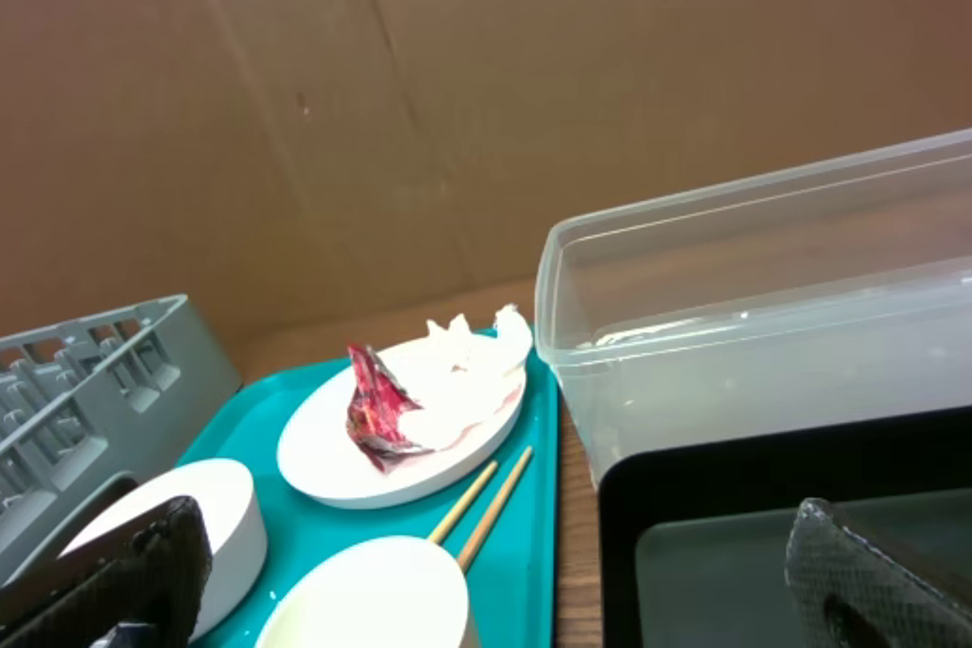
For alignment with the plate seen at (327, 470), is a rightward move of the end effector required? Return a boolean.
false
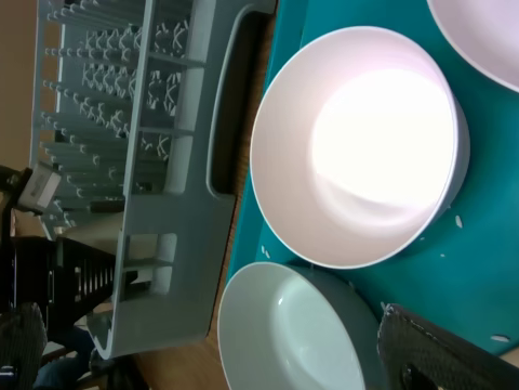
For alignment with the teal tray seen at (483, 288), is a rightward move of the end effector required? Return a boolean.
true
